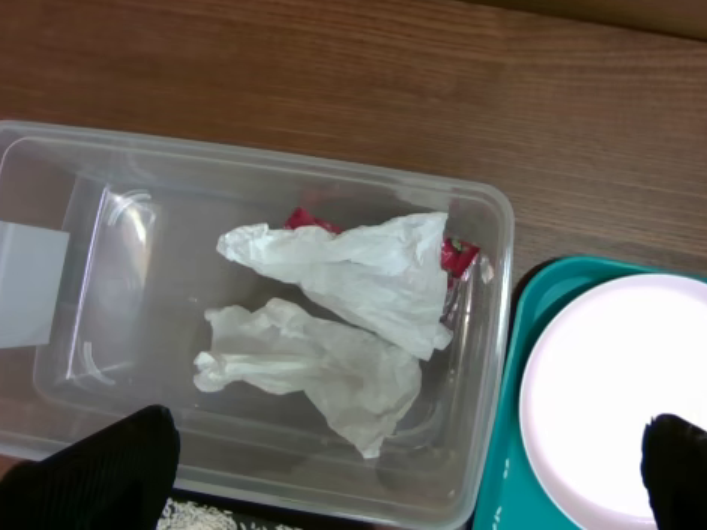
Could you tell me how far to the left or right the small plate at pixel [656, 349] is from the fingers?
Right 0.173 m.
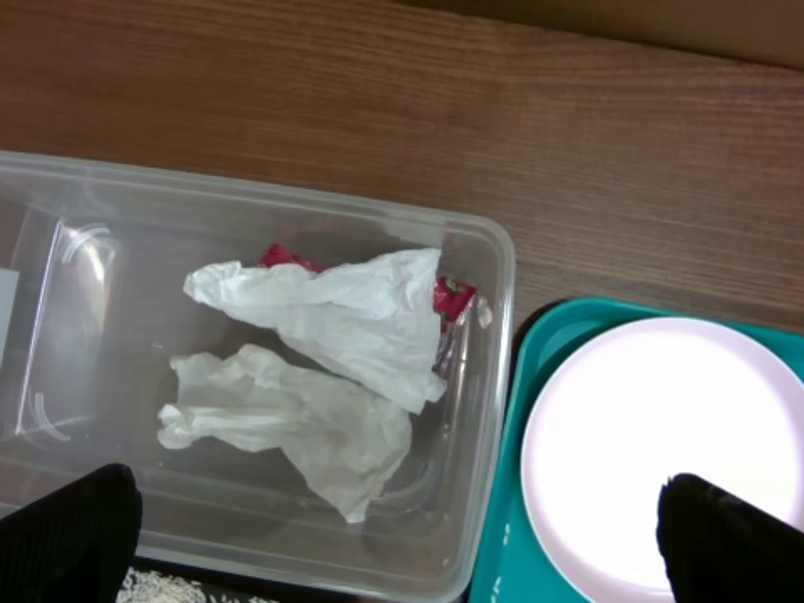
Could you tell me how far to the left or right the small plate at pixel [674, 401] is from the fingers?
Right 0.173 m.
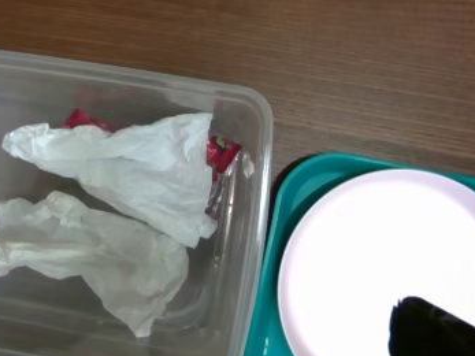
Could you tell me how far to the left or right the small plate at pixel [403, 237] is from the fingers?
Right 0.173 m.
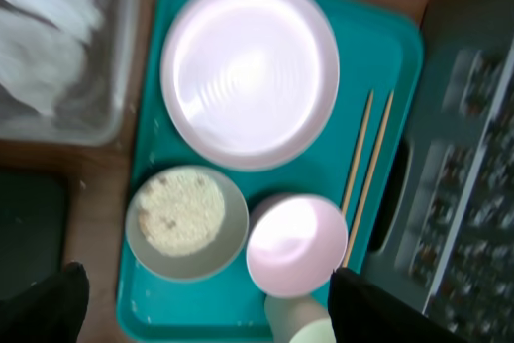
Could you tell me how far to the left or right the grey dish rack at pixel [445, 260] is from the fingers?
Right 0.244 m.
